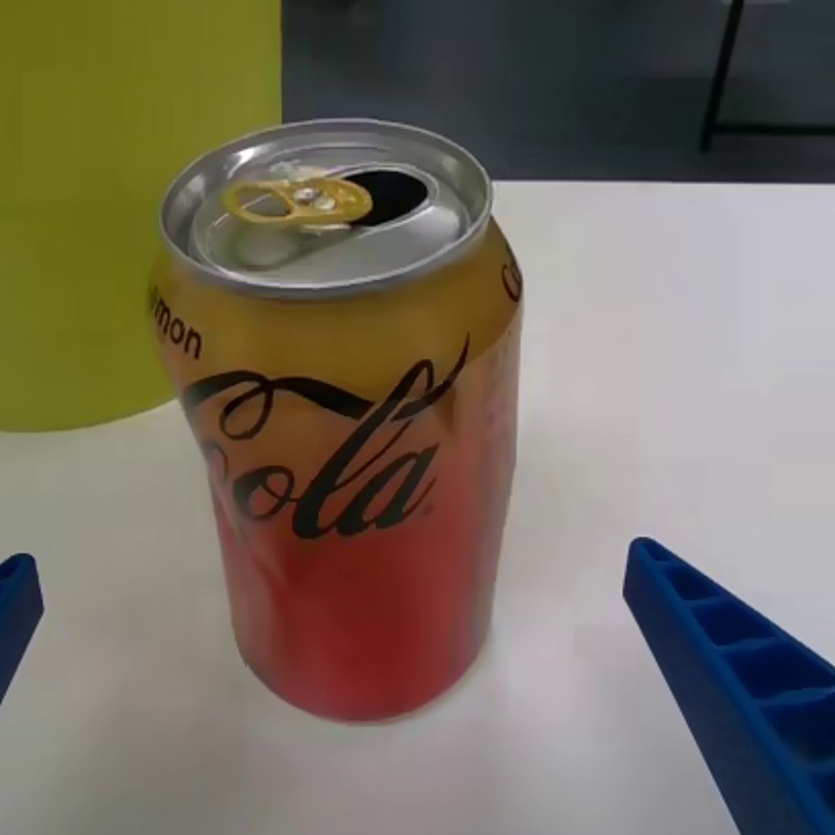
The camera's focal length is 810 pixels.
Q1. Do you know how wide the can at (348,423) is?
A1. 54mm

